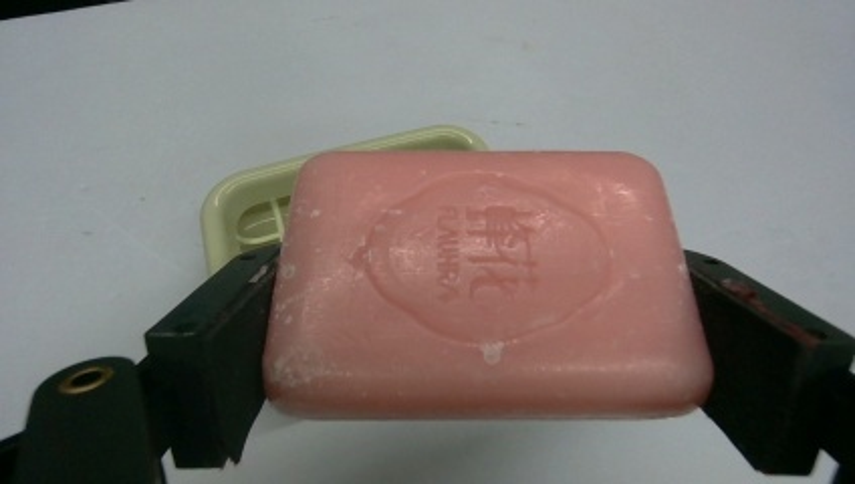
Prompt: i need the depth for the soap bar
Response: 7.4 cm

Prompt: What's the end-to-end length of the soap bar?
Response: 7.3 cm

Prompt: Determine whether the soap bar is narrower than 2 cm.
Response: nope

